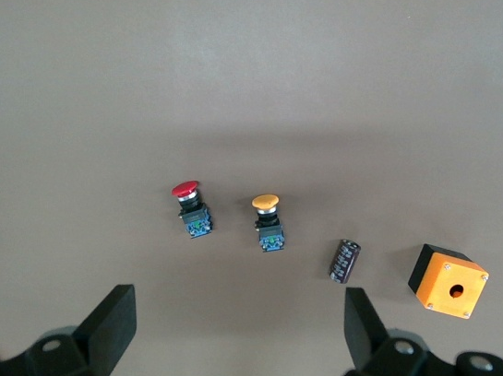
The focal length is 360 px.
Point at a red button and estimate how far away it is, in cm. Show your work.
Pixel: (185, 188)
Edge pixels: (173, 195), (197, 183)
Apparent size = sqrt((197 - 173)^2 + (195 - 183)^2) = 27 px
Real size: about 3.7 cm
Depth = focal length * real size / apparent size = 360 * 3.7 / 27 = 49.3 cm
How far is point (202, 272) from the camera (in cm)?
56.6
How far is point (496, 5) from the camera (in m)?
0.488
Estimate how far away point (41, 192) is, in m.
0.532
